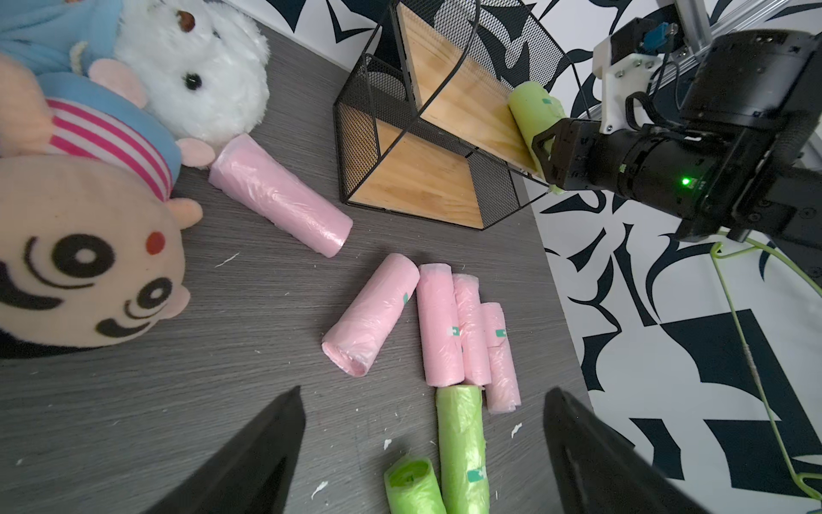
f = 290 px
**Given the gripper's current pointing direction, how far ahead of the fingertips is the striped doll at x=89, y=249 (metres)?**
0.071 metres

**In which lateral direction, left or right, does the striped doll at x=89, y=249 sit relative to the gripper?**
left

